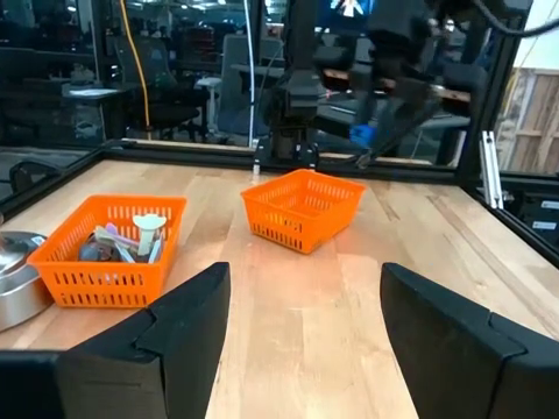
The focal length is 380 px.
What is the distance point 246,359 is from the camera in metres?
0.307

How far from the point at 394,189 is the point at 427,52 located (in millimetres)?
369

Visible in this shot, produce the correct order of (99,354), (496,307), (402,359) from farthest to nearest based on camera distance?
(496,307)
(402,359)
(99,354)

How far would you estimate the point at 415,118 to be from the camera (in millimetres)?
419

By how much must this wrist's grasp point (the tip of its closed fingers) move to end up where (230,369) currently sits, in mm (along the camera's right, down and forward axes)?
(-46, 107, 186)

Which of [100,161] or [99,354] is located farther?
[100,161]

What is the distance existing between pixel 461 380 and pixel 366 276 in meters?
0.376

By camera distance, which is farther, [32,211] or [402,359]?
[32,211]

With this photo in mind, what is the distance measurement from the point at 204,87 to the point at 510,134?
2664mm

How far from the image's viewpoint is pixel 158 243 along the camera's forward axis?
407 millimetres

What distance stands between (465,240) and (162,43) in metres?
3.148

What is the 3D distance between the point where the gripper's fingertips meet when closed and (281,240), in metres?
0.372

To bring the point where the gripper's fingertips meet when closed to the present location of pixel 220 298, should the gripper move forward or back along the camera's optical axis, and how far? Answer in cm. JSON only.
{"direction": "back", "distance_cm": 1.9}

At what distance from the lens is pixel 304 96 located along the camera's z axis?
2.244 ft

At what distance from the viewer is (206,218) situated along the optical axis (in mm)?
546

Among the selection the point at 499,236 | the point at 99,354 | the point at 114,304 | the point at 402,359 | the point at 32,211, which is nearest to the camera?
the point at 99,354

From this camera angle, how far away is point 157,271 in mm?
321

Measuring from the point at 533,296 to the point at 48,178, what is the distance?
0.699 m

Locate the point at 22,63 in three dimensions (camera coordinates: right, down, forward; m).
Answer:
(-1.478, -0.840, 2.113)

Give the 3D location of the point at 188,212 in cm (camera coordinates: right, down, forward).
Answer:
(-13.6, 0.5, 55.7)

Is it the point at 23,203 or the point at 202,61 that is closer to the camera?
the point at 23,203

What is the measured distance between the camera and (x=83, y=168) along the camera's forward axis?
69.0 cm

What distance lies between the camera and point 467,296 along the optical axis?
1.368 feet

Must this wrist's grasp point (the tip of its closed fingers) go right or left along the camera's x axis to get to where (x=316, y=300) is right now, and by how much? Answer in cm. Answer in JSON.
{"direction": "right", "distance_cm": 3.0}

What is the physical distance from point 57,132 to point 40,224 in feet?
8.251

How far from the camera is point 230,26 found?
3125mm

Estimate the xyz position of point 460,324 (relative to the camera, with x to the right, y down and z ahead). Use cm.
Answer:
(3.3, 2.1, 7.0)
